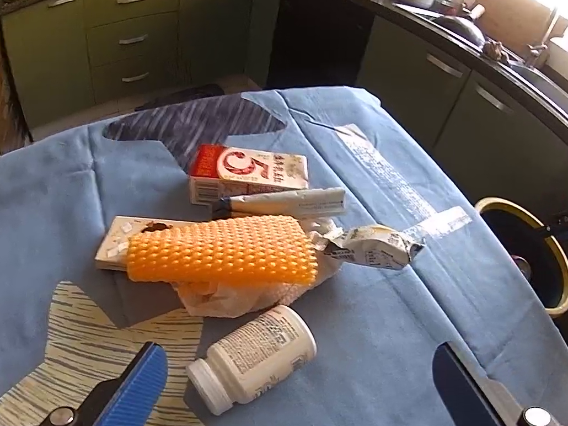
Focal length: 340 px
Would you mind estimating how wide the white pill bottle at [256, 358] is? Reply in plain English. My estimate is 4.6 centimetres.
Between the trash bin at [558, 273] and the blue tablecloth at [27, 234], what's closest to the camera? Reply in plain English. Closer: the blue tablecloth
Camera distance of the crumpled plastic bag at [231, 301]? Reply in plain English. It's about 25.2 centimetres away.
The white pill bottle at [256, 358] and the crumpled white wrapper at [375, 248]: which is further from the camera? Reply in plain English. The crumpled white wrapper lies farther out.
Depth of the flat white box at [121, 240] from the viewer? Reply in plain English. That's 27.1 centimetres.
